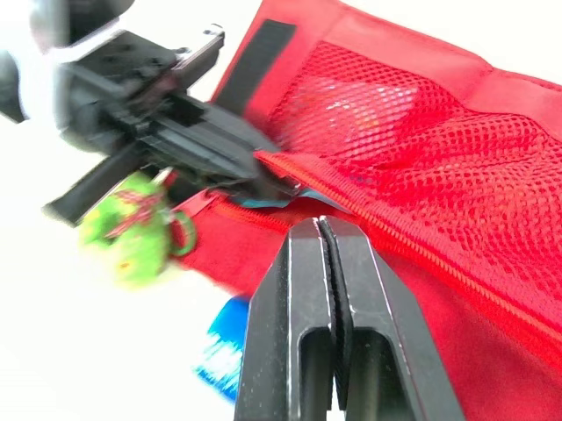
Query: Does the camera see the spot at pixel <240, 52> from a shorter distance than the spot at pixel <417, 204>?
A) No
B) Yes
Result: A
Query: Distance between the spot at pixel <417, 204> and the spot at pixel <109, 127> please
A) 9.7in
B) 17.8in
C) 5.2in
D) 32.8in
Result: C
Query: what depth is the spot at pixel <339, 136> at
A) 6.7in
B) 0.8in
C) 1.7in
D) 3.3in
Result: A
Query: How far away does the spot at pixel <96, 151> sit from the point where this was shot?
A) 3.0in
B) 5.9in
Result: B
